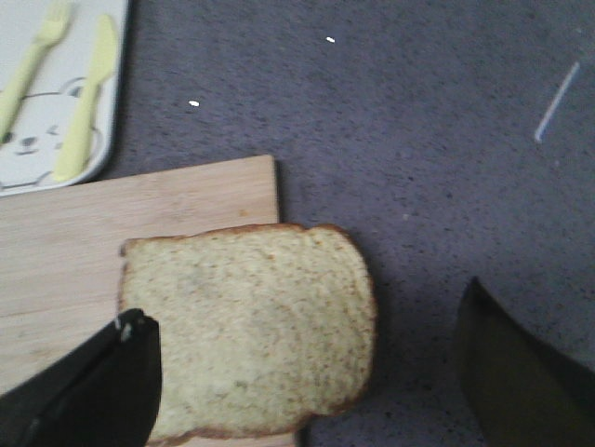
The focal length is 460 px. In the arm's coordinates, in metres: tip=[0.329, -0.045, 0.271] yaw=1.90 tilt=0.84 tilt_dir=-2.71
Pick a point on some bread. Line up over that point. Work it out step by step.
Bread: pixel (263, 309)
Going straight down, the gripper lands at: (336, 393)
Offset right in the picture ≈ -0.039 m
Offset up in the picture ≈ 0.045 m
Picture right, in the arm's axes = (cos(yaw), sin(yaw)) = (cos(1.90), sin(1.90)) = (-0.323, 0.946)
Picture up, in the arm's axes = (-sin(yaw), cos(yaw)) = (-0.946, -0.323)
Move = offset right * picture right + offset up * picture up = -0.039 * (-0.323, 0.946) + 0.045 * (-0.946, -0.323) = (-0.030, -0.051) m
Target = tip + move = (0.329, -0.045) + (-0.030, -0.051) = (0.299, -0.096) m
Length of the move = sqrt((-0.030)^2 + (-0.051)^2) = 0.059 m
Already lined up (within 0.02 m)? 0.059 >= 0.02, so no
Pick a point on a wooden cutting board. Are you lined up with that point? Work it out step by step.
Wooden cutting board: pixel (62, 237)
Going straight down, the gripper lands at: (336, 393)
Offset right in the picture ≈ -0.176 m
Offset up in the picture ≈ 0.103 m
Picture right, in the arm's axes = (cos(yaw), sin(yaw)) = (cos(1.90), sin(1.90)) = (-0.323, 0.946)
Picture up, in the arm's axes = (-sin(yaw), cos(yaw)) = (-0.946, -0.323)
Move = offset right * picture right + offset up * picture up = -0.176 * (-0.323, 0.946) + 0.103 * (-0.946, -0.323) = (-0.041, -0.200) m
Target = tip + move = (0.329, -0.045) + (-0.041, -0.200) = (0.288, -0.245) m
Length of the move = sqrt((-0.041)^2 + (-0.200)^2) = 0.204 m
Lined up (within 0.02 m)? 0.204 >= 0.02, so no
